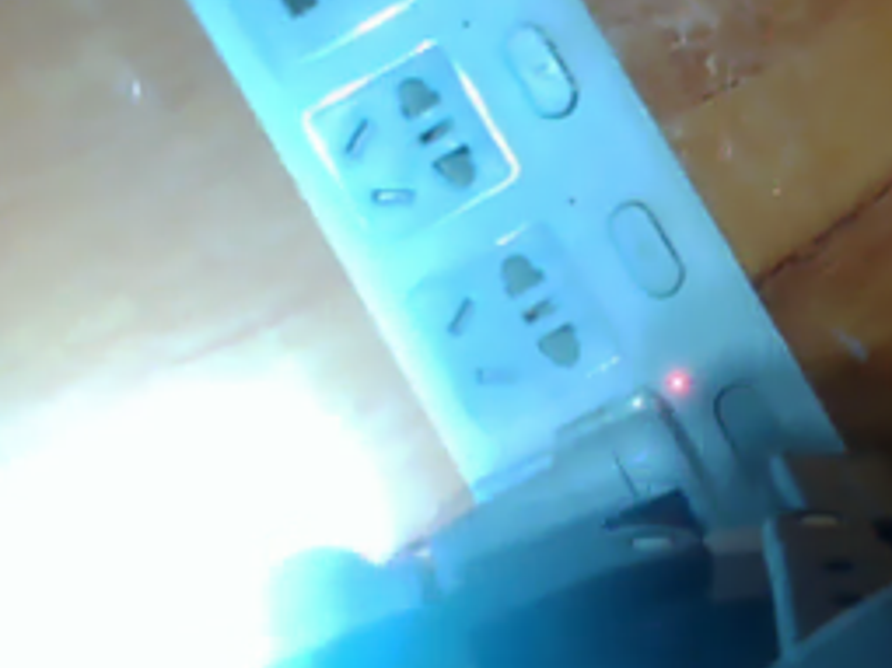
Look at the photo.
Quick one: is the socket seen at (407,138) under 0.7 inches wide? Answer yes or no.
no
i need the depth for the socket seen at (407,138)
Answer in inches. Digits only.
12.6
